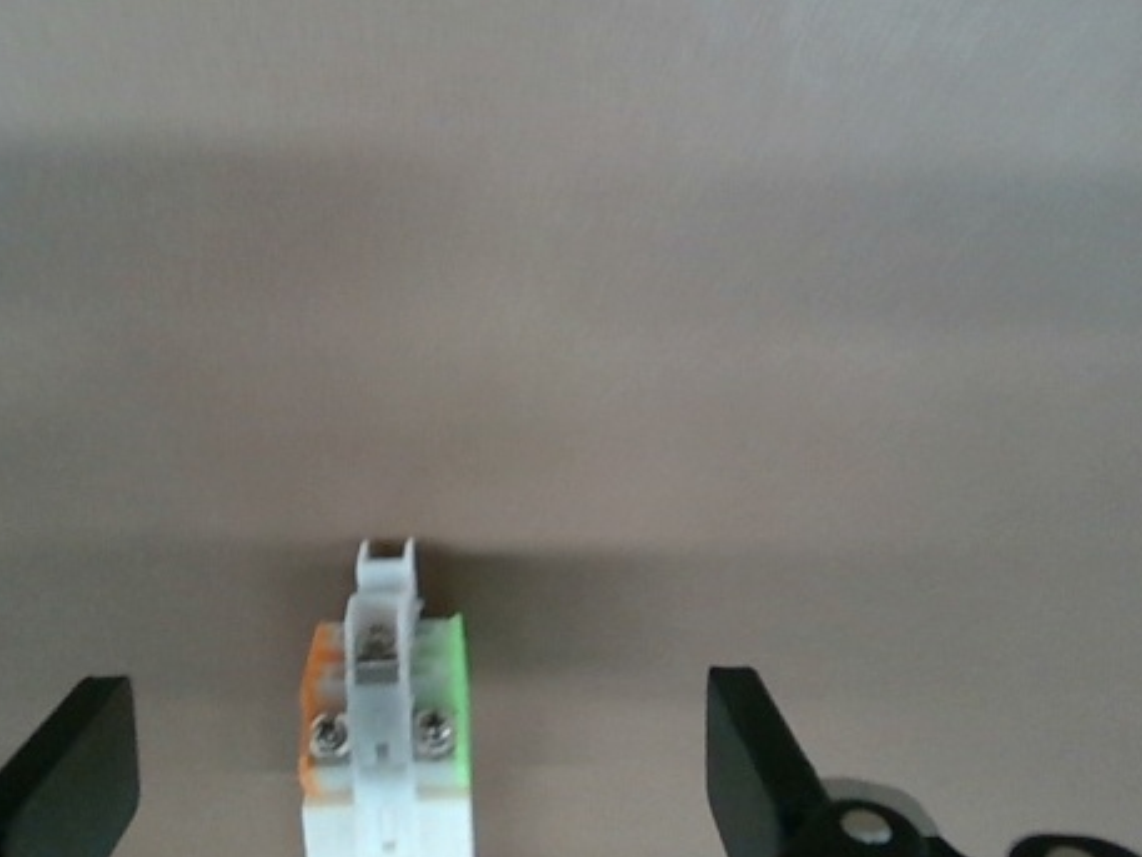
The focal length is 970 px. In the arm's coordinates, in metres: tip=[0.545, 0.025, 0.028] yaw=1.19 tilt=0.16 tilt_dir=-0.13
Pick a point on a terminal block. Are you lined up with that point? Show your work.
Terminal block: pixel (388, 815)
Spot straight below the gripper: (429, 617)
Offset right in the picture ≈ -0.009 m
Offset up in the picture ≈ -0.027 m
Picture right, in the arm's axes = (cos(yaw), sin(yaw)) = (cos(1.19), sin(1.19)) = (0.372, 0.928)
Picture up, in the arm's axes = (-sin(yaw), cos(yaw)) = (-0.928, 0.372)
Move = offset right × picture right + offset up × picture up = -0.009 × (0.372, 0.928) + (-0.027) × (-0.928, 0.372) = (0.022, -0.018) m
New position = tip + move = (0.545, 0.025) + (0.022, -0.018) = (0.567, 0.007) m
Distance to move = √(0.022² + (-0.018)²) = 0.028 m
Lined up (within 0.02 m)? 0.028 ≥ 0.02, so no
